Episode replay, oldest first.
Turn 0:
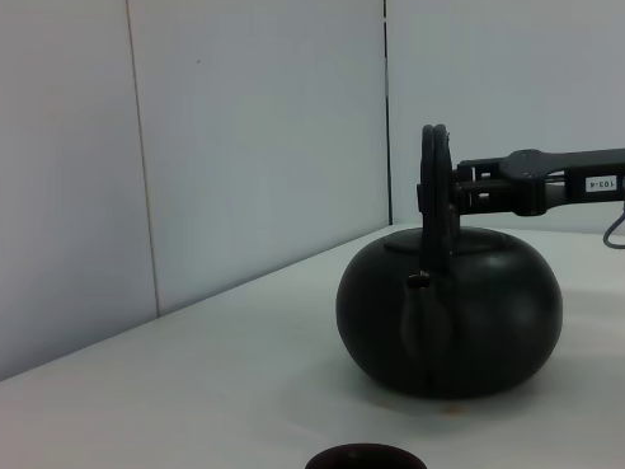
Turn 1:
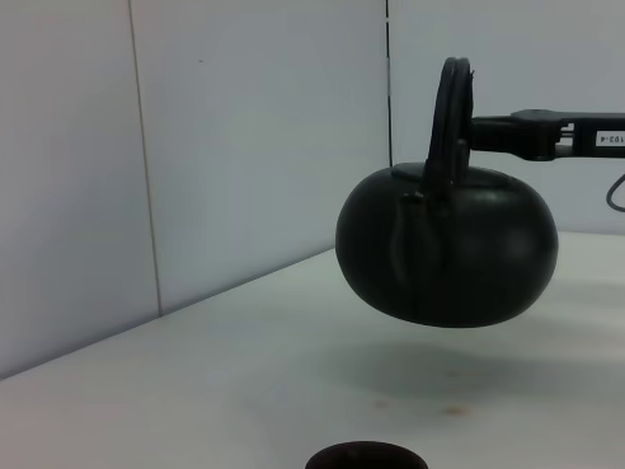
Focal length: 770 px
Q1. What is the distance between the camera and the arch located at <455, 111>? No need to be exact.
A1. 16 inches

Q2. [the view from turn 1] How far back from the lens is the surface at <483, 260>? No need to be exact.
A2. 16 inches

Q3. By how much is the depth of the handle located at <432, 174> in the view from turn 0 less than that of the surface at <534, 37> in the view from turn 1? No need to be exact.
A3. 16 inches

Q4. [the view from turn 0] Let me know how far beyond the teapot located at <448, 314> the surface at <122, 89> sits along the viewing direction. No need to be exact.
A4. 8 inches

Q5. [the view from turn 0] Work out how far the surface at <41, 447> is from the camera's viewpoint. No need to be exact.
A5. 17 inches

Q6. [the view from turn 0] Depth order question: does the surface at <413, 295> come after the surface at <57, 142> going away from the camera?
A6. no

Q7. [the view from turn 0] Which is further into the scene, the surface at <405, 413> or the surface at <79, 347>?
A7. the surface at <79, 347>

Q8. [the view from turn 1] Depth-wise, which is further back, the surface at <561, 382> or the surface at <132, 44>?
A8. the surface at <132, 44>

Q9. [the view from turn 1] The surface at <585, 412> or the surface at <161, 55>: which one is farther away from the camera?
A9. the surface at <161, 55>

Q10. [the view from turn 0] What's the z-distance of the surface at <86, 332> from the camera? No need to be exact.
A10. 24 inches

